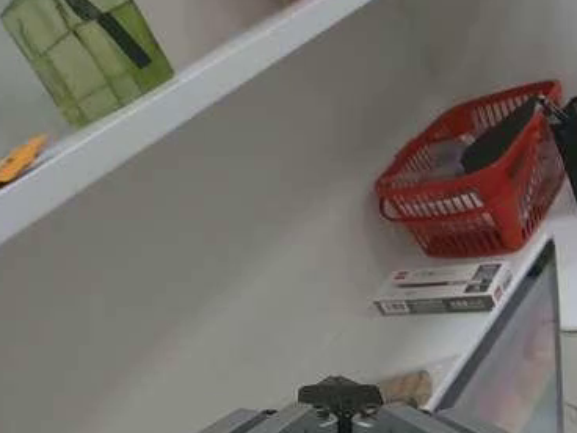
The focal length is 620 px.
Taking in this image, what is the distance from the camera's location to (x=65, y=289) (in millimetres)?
513

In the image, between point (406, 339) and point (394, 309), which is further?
point (394, 309)

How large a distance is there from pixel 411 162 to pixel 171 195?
1.189 feet

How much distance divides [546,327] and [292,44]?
8.51 inches

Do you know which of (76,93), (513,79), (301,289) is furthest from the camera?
(513,79)

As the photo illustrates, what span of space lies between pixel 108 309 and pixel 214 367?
0.413 feet

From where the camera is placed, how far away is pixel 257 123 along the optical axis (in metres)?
0.670

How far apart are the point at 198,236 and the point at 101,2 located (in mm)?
262

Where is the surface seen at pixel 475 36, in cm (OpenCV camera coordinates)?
(24.7, -23.6, 82.1)

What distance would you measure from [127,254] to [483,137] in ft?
1.579

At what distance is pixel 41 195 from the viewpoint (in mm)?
270

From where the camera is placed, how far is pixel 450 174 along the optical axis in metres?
0.786

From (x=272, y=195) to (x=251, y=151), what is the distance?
2.07 inches

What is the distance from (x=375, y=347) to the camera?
0.663m

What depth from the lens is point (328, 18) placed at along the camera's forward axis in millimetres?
402

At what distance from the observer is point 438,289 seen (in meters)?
0.661

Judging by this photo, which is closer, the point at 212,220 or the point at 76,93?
the point at 76,93

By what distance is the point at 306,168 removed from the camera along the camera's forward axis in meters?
0.714

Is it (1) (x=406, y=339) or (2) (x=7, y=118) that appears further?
(1) (x=406, y=339)

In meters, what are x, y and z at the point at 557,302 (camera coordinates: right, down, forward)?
(0.137, 0.044, 0.308)

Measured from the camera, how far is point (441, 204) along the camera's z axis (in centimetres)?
68.7

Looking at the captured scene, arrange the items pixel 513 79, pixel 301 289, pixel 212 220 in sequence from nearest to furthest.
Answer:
pixel 212 220
pixel 301 289
pixel 513 79

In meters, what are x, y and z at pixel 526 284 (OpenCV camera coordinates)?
(0.108, 0.031, 0.276)
